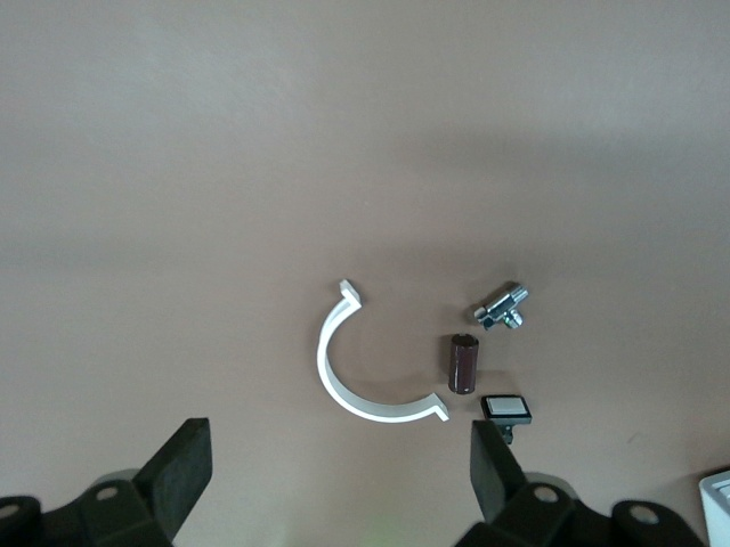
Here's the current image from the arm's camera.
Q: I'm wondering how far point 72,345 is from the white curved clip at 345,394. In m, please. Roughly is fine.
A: 0.31 m.
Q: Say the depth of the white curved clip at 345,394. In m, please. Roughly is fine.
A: 0.50 m.
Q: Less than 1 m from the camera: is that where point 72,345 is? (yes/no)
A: Yes.
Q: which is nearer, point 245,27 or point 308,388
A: Point 245,27.
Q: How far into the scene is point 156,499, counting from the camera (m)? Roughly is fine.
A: 0.11 m.
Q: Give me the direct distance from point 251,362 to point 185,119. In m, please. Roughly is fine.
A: 0.26 m.
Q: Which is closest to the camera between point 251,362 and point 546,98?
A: Point 546,98.
